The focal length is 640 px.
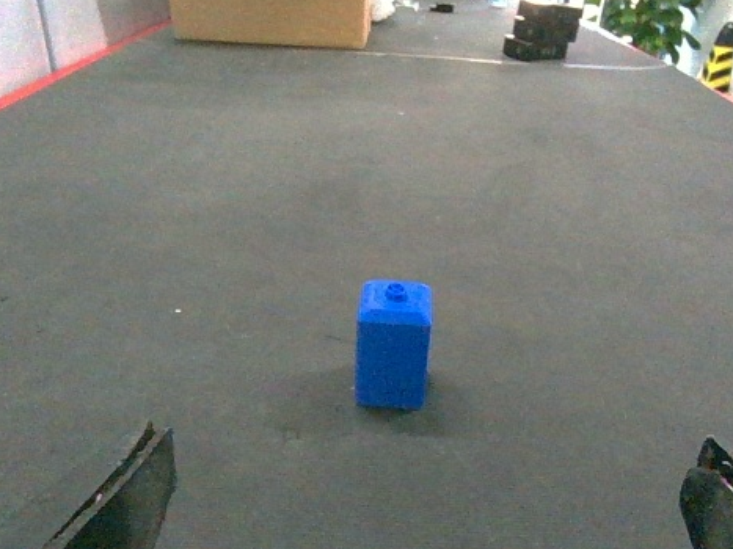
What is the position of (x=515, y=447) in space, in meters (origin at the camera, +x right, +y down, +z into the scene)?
(0.090, 0.106, 0.379)

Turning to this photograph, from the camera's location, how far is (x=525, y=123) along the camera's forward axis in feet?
3.309

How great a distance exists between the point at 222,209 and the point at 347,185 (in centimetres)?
15.3

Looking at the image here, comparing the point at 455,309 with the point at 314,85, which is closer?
the point at 455,309

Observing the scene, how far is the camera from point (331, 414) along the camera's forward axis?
400 mm

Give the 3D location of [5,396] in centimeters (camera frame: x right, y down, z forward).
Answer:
(-23.1, 7.8, 40.7)

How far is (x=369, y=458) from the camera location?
36.9cm

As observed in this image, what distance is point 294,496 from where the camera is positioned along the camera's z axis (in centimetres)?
34.4

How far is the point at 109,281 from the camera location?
0.536 m

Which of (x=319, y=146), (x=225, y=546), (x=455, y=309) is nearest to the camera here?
(x=225, y=546)

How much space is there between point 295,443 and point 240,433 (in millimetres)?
35

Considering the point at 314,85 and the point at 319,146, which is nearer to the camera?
the point at 319,146

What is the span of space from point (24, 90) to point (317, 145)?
0.552 meters

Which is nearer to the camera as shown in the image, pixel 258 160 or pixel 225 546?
pixel 225 546

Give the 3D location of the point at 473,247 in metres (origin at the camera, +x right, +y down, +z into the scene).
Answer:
(0.104, -0.027, 0.617)

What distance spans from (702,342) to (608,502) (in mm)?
203

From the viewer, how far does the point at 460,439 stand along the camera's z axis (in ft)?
1.257

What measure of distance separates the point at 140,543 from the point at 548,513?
0.294 meters

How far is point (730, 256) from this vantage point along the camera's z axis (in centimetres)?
62.2

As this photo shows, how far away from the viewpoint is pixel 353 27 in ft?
4.781

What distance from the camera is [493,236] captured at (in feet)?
2.105

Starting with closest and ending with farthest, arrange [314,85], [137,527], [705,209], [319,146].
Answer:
[137,527] < [705,209] < [319,146] < [314,85]

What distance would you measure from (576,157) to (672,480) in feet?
1.952
